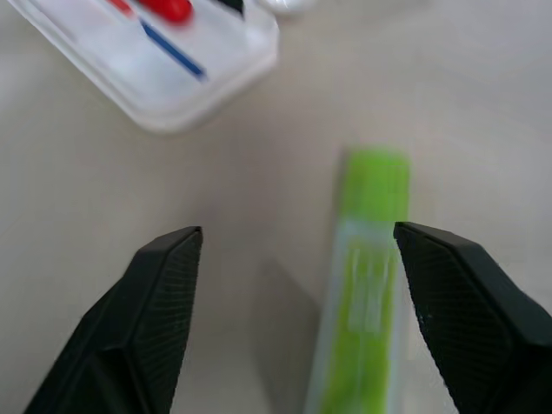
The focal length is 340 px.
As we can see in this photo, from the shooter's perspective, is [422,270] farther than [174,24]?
No

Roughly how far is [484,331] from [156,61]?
17.6 centimetres

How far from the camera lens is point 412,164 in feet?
0.464

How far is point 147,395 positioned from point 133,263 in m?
0.026

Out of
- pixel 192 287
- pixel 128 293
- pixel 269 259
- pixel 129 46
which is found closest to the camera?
pixel 128 293

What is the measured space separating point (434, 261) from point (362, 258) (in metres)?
0.044

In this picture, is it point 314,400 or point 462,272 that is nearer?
point 462,272

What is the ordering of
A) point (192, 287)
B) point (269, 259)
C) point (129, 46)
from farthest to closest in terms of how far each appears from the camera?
point (129, 46), point (269, 259), point (192, 287)

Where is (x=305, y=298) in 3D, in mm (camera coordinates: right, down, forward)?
(10, 32, 118)

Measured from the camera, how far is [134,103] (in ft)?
0.514

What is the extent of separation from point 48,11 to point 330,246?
0.660 ft

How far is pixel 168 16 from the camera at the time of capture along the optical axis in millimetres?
182

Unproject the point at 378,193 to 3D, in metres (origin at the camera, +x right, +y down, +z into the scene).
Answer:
(0.040, -0.005, 0.136)

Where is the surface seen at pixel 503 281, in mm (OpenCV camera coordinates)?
(44, 14, 65)

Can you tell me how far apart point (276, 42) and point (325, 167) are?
0.259 feet

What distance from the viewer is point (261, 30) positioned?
0.580ft

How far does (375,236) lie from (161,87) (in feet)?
0.396

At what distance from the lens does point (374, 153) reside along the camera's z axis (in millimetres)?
145

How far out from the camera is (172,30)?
0.181 m

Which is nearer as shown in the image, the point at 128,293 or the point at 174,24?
the point at 128,293

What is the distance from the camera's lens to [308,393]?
104mm

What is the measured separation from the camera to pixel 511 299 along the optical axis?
6.1cm

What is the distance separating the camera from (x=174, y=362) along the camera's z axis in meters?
0.072
